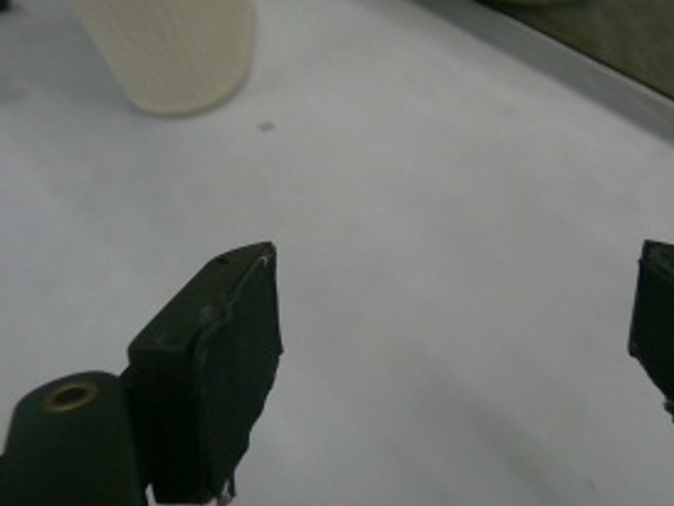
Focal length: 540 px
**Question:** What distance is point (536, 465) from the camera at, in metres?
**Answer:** 0.144 metres

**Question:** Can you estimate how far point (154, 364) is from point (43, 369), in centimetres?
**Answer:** 14.0 centimetres

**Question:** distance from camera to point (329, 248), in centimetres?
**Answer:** 19.3 centimetres

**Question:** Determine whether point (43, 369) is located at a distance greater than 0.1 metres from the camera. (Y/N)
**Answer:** Y

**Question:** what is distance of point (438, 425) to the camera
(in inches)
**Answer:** 6.1 inches

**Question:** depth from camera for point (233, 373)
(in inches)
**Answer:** 3.1 inches

